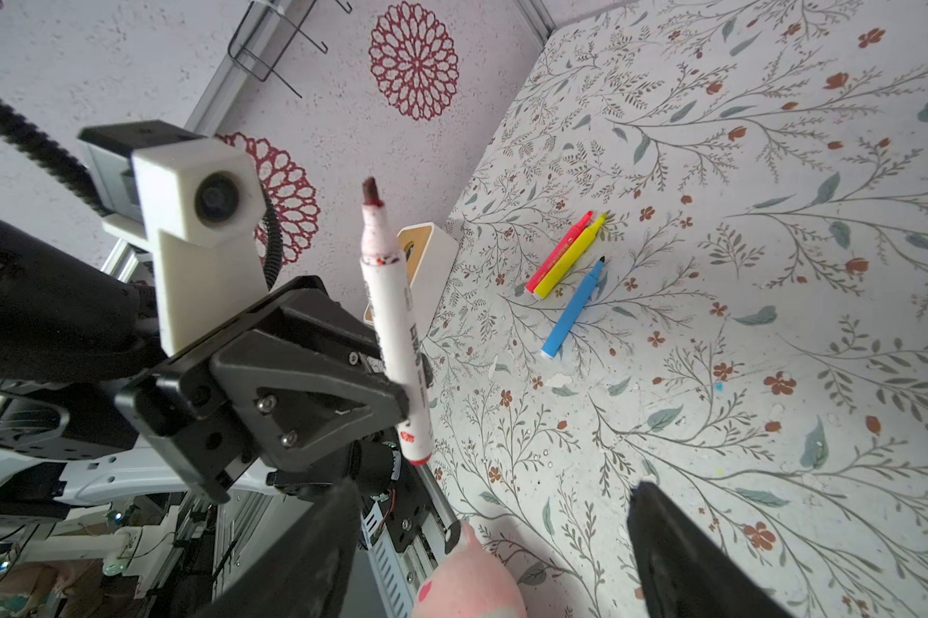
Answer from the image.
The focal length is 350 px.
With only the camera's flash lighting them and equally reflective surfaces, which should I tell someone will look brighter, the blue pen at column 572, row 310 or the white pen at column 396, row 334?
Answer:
The white pen
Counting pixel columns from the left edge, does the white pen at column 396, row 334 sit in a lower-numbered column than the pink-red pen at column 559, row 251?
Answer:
Yes
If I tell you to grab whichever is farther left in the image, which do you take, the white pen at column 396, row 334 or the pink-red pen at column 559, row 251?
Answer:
The white pen
